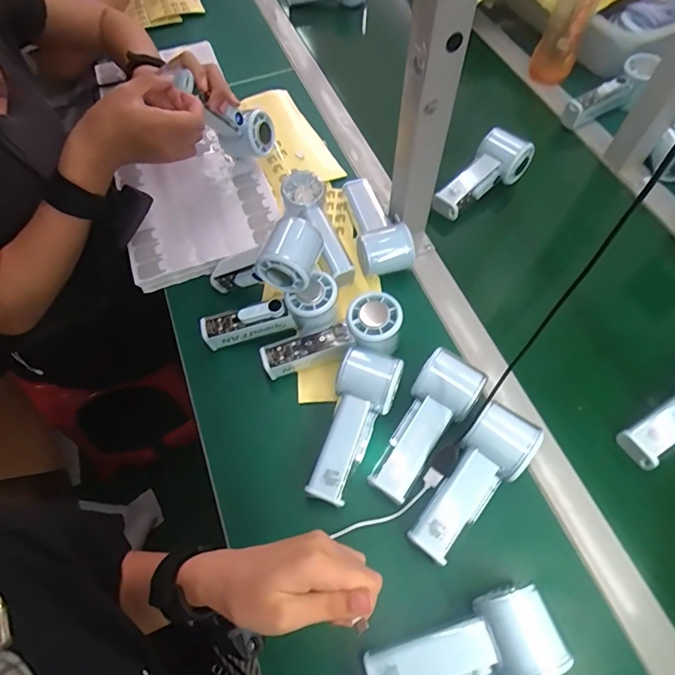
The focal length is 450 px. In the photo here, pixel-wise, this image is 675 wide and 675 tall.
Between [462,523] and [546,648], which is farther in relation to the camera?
[462,523]

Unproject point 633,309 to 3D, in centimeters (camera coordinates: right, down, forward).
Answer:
(46.8, -4.5, 70.6)

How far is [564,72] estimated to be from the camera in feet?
2.403

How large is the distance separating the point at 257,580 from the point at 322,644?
33.1cm

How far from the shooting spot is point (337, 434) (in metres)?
0.433

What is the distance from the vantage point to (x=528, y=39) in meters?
0.861

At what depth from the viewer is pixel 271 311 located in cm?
48.6

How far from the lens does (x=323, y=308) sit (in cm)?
47.0

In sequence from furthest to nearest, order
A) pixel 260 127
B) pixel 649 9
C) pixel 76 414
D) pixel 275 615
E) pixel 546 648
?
pixel 76 414, pixel 649 9, pixel 260 127, pixel 546 648, pixel 275 615

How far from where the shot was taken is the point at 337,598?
281mm

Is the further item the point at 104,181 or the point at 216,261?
the point at 216,261

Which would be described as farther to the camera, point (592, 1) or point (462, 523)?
point (592, 1)

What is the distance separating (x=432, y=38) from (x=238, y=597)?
445 mm

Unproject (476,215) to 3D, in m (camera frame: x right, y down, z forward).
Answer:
(0.206, -0.181, 0.661)

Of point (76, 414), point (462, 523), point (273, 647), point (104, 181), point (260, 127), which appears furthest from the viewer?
point (76, 414)

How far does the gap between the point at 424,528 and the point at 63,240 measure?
454 mm

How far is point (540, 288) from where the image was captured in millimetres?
875

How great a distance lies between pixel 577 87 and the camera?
2.581 feet

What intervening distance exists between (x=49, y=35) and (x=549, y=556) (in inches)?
38.54

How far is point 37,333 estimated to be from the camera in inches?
25.67

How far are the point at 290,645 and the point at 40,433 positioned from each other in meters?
0.656

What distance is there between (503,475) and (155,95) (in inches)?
20.31

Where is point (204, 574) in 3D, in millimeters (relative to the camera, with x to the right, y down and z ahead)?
(-96, 170, 320)
